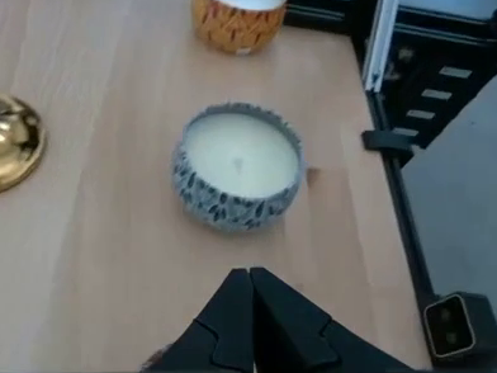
- The candle at (237, 163) — how wide is it in reality?
- 5.7cm or so.
- Measure the top cup at (237, 4) to the candle at (237, 163), straight line.
- Roughly 12.2cm in a straight line.
